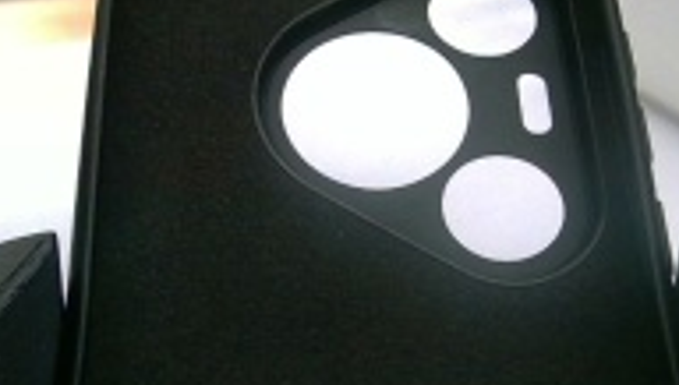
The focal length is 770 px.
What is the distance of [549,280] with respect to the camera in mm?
93

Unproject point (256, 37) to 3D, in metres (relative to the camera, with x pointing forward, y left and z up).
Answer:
(0.111, 0.012, 0.022)

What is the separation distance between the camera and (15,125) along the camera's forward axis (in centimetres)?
27.5

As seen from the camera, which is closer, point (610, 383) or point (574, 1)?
point (610, 383)

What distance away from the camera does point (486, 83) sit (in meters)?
0.110

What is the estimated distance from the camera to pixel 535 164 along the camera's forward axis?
0.103 metres

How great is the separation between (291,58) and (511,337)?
0.049m

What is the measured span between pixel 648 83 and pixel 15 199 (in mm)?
258

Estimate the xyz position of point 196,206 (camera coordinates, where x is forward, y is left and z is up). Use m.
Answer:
(0.097, 0.018, -0.002)

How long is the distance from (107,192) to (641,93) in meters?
0.297

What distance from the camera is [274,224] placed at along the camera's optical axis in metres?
0.096

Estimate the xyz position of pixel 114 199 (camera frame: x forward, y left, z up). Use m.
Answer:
(0.096, 0.029, -0.001)

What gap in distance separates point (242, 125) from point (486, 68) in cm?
3.5

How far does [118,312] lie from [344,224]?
0.098ft

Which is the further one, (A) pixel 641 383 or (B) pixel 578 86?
(B) pixel 578 86

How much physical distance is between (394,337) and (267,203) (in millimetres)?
24

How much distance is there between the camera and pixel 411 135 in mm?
302

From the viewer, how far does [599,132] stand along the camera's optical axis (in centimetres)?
10.3

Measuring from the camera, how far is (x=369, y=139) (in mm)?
298

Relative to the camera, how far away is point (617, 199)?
0.320ft

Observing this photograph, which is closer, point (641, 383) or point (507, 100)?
point (641, 383)
